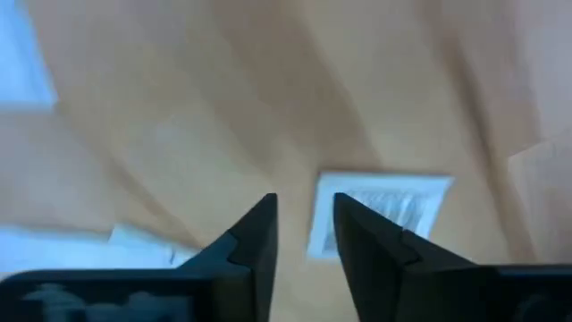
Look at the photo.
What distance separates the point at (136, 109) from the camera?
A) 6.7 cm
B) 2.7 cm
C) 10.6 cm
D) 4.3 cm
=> C
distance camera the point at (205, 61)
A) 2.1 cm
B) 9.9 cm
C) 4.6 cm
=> B
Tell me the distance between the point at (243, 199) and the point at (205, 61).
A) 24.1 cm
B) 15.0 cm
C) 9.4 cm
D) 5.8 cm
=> D
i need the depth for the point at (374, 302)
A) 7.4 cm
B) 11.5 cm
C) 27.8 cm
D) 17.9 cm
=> A
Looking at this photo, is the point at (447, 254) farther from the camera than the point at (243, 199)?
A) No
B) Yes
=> A
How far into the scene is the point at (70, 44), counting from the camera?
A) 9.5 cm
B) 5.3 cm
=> A
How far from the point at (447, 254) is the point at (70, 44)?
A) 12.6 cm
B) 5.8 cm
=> A
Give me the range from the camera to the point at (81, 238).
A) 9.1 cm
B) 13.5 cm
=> B
